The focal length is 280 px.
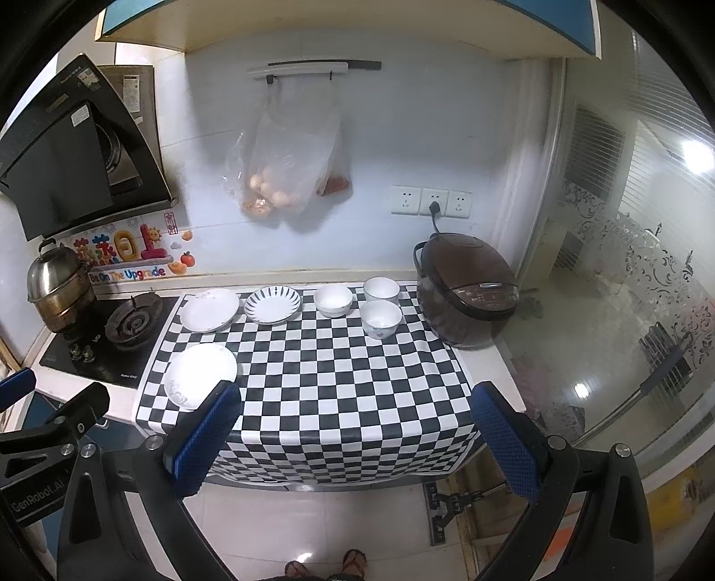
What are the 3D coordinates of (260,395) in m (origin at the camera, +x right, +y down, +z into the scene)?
(-0.220, 0.214, 0.574)

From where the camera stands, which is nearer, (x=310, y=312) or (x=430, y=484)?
(x=310, y=312)

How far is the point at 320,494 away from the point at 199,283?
3.259ft

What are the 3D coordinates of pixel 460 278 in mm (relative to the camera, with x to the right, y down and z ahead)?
(240, -54, 614)

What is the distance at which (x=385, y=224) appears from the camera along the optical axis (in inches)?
31.94

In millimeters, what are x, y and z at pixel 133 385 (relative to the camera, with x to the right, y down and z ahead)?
(-598, 223, 528)

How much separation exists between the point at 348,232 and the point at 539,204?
56.6 cm

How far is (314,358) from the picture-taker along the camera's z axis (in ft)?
2.192

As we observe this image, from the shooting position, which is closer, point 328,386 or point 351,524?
point 328,386

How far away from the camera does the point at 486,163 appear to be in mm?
693

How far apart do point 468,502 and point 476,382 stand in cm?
59.8

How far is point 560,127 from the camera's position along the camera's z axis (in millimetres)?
440

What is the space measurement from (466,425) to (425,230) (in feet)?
1.914

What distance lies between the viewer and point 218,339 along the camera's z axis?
692 mm

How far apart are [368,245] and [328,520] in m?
1.110

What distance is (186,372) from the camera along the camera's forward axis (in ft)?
1.933

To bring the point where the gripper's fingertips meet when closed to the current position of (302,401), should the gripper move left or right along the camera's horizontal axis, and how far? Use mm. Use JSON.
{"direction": "left", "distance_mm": 123}

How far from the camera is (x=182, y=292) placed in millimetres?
838

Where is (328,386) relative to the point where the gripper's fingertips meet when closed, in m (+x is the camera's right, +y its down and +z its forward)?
(-0.068, 0.157, 0.476)

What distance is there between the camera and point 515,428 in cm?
7.7

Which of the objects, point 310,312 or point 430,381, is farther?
point 310,312

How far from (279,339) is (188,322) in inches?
12.18

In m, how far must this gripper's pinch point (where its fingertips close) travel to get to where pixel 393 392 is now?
0.508

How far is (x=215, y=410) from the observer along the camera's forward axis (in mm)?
91

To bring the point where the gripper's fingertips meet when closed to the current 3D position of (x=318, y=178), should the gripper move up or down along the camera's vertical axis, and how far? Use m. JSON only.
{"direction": "up", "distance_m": 0.342}
